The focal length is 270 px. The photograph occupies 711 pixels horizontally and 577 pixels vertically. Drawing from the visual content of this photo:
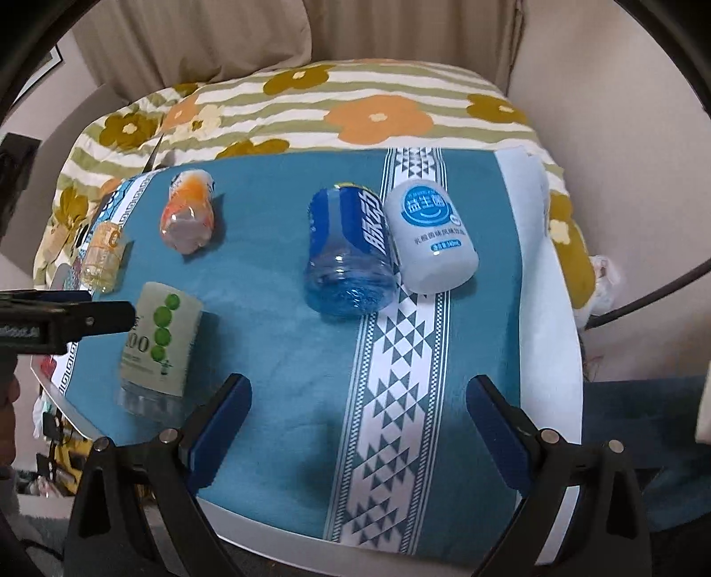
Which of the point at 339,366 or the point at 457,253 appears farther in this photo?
the point at 339,366

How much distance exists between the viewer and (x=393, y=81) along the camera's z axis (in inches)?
27.44

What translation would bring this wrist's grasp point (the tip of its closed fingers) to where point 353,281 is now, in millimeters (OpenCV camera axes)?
(-3, -50, 45)

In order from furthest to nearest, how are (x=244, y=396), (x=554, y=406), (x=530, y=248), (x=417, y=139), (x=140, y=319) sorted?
(x=417, y=139), (x=530, y=248), (x=140, y=319), (x=554, y=406), (x=244, y=396)

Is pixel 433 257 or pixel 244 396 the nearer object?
pixel 244 396

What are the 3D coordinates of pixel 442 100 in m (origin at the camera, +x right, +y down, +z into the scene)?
(0.268, -0.630, 0.647)

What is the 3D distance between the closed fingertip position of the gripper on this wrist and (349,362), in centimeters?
7.8

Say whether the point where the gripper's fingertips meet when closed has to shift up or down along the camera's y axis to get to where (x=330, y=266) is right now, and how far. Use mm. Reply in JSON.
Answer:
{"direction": "up", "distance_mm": 59}

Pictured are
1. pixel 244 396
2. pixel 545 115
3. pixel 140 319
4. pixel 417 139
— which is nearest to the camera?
pixel 244 396

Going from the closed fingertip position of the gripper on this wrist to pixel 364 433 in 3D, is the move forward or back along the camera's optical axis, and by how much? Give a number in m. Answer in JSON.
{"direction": "forward", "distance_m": 0.055}

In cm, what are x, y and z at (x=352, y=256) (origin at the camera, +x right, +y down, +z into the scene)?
(-0.2, -2.9, 17.0)

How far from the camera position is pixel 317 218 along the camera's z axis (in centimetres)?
19.0

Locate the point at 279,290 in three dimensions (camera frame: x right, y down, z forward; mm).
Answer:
(-68, -11, 234)

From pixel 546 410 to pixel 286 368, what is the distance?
192mm

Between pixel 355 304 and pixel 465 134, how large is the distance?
62.2 centimetres

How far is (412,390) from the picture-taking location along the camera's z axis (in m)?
0.194

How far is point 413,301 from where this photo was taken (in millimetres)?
221

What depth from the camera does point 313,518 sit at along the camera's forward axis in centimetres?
15.8

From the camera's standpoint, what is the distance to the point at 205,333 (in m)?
0.223

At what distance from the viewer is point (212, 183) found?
267 mm

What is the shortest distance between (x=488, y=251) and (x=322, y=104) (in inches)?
28.78

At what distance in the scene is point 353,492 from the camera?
16.7 cm

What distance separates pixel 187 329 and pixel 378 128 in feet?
2.118

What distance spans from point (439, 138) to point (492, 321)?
21.85 inches

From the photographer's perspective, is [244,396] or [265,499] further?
[265,499]

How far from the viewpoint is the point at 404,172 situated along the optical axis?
0.280 meters

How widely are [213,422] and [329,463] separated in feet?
0.434
